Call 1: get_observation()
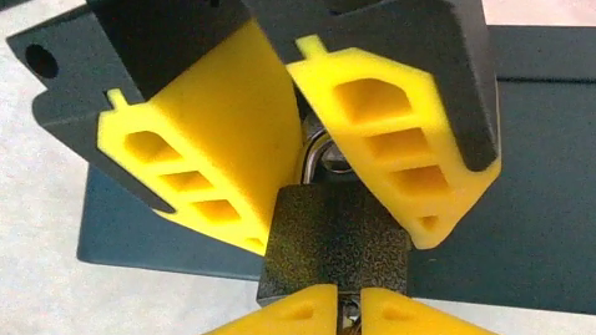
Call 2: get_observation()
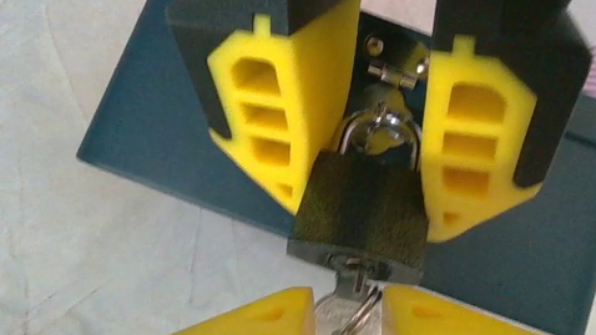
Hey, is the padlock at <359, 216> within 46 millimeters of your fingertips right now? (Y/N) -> Y
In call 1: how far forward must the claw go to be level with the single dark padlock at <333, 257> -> 9 millimeters
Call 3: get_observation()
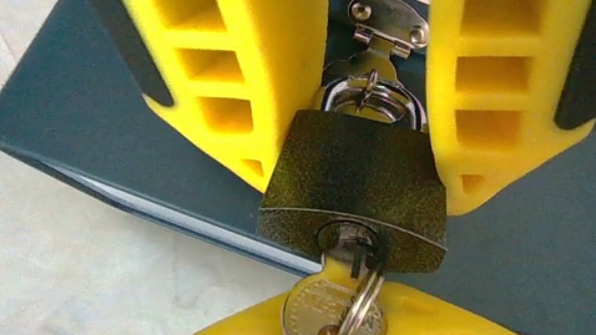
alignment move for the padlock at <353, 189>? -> 1 millimeter right / 25 millimeters up
